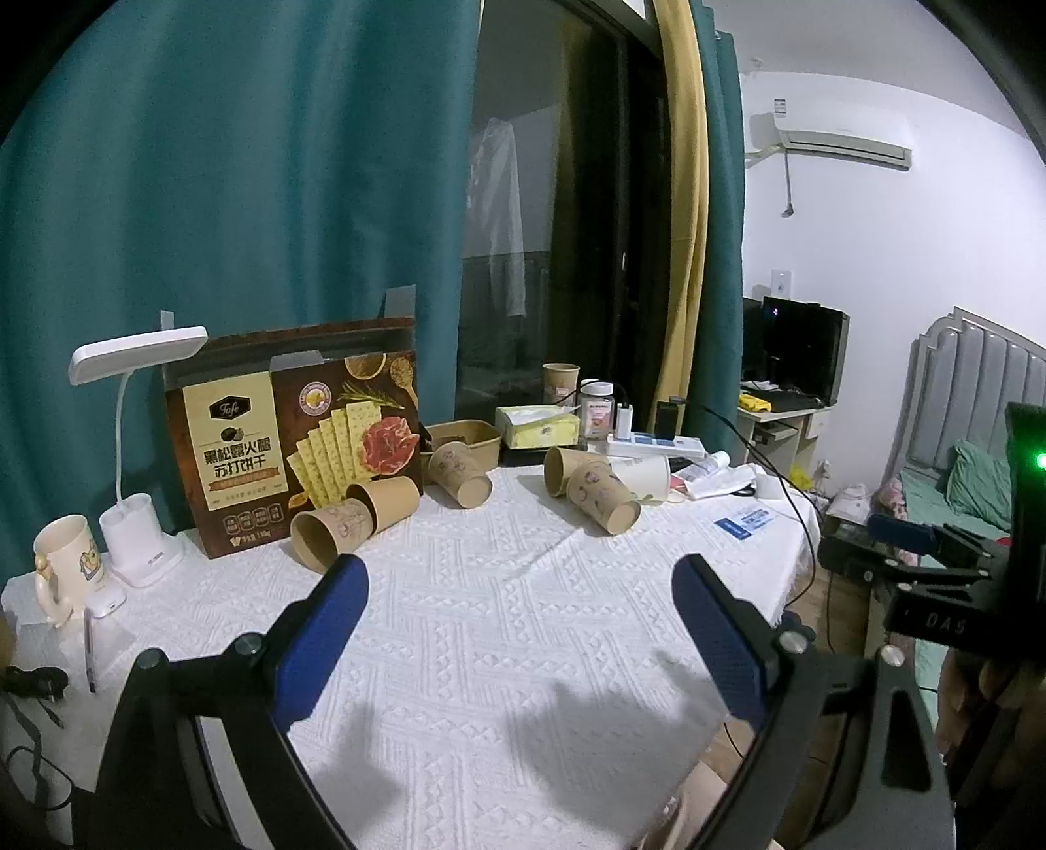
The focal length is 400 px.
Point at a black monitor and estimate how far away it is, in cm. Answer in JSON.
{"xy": [804, 337], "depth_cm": 151.6}
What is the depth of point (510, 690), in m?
0.286
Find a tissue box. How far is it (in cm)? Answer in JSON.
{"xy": [561, 429], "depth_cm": 68.6}
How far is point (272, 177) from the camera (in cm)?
38.5
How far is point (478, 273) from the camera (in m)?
1.419
